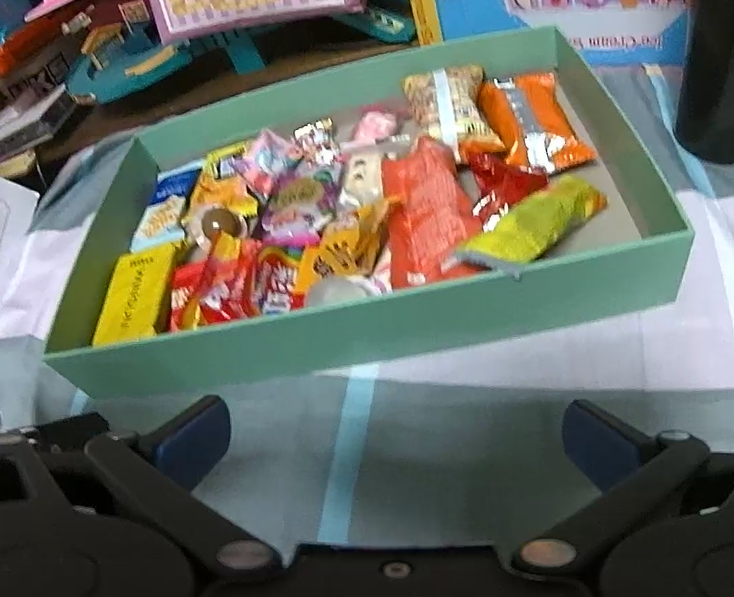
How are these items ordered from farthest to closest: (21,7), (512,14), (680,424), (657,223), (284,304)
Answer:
(21,7)
(512,14)
(284,304)
(657,223)
(680,424)

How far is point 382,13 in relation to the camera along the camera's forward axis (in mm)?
472

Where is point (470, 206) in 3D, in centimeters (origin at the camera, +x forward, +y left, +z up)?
(29.2, -6.0, 5.3)

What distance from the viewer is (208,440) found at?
114 millimetres

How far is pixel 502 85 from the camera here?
1.226 feet

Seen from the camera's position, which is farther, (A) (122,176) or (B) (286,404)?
(A) (122,176)

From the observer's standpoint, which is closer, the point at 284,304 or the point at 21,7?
the point at 284,304

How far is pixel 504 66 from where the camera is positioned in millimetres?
381

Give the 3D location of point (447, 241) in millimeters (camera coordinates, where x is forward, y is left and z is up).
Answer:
(277, -44, 31)

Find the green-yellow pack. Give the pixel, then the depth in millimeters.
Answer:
[528,230], 242 millimeters

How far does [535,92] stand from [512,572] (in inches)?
14.56

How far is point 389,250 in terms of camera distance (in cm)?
30.9

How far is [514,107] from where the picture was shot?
345 mm

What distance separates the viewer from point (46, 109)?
1.835ft

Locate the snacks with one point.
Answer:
(348,209)

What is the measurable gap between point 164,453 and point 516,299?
18.8cm

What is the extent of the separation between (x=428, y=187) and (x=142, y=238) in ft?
0.794

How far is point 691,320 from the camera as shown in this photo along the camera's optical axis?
0.789ft

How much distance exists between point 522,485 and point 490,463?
0.064 feet
